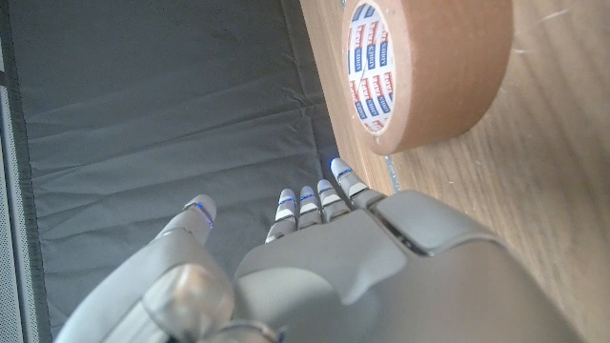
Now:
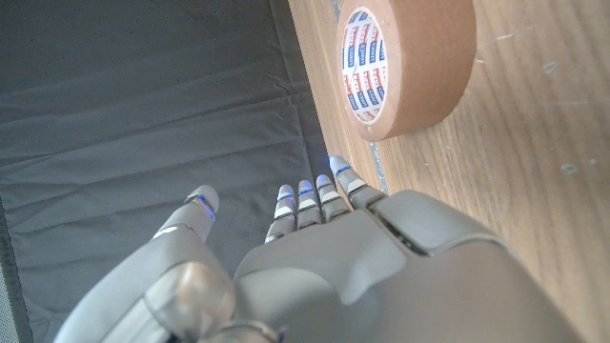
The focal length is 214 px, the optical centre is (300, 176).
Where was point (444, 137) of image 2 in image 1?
[473, 150]
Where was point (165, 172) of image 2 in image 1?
[179, 184]
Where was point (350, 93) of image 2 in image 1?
[357, 101]
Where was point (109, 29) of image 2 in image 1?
[135, 49]
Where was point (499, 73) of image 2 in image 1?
[549, 64]
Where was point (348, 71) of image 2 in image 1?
[355, 77]
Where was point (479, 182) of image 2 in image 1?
[523, 208]
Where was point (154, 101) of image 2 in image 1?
[173, 115]
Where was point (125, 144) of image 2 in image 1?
[144, 156]
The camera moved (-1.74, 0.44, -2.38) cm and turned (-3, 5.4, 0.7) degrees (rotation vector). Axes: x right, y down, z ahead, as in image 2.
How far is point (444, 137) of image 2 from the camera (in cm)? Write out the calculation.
In image 1: (473, 150)
Lens distortion: small
With the camera's turn undone = (473, 150) rotated by (3, -5.4, -0.7) degrees = (443, 139)
Disparity in y = 139 − 137 = 2 px, too small to triangulate
Depth ≈ 16.7 cm
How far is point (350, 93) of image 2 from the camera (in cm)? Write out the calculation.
In image 1: (357, 101)
Lens distortion: small, but non-square pixels can throw off triangulation
Depth ≈ 20.8 cm
